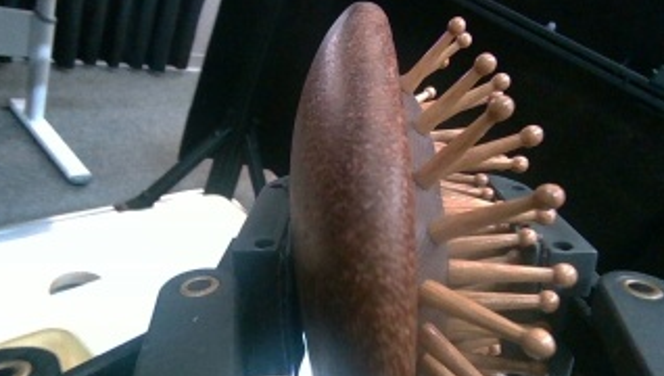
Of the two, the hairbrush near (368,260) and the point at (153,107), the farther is the point at (153,107).
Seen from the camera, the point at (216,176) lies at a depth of 5.2 feet.
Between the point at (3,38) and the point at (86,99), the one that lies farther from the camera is the point at (86,99).
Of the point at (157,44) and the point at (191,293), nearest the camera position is the point at (191,293).
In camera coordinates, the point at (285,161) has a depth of 5.1 feet.
